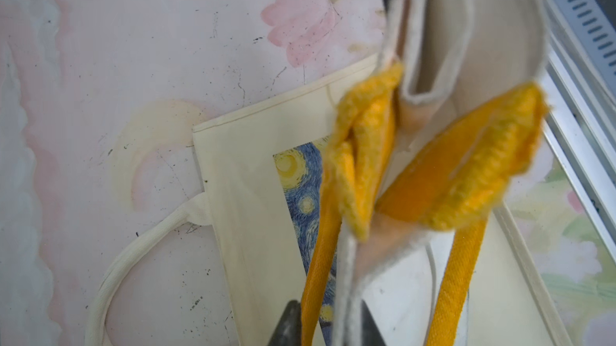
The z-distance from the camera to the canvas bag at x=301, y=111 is 336 mm.
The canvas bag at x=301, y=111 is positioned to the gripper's left.
